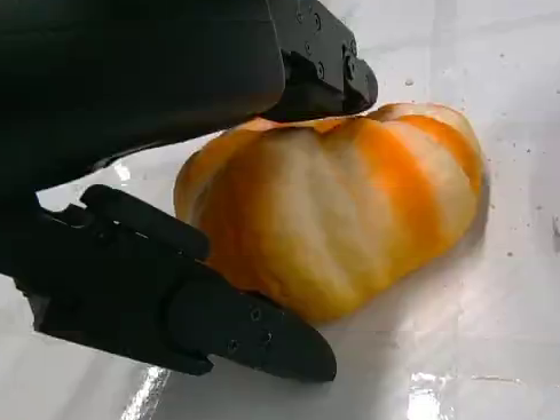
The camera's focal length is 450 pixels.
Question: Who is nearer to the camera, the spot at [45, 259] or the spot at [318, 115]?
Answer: spot at [45, 259]

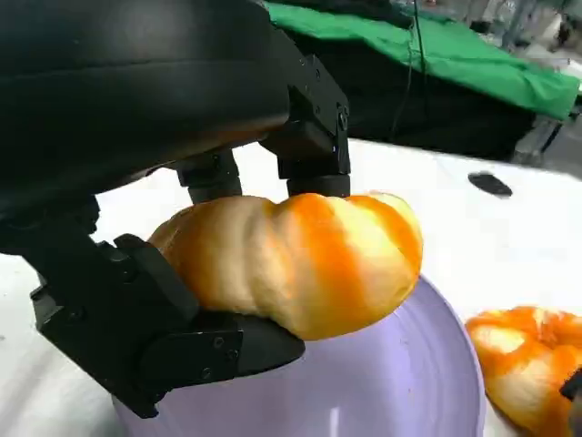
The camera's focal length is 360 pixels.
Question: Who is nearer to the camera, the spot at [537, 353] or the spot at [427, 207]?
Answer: spot at [537, 353]

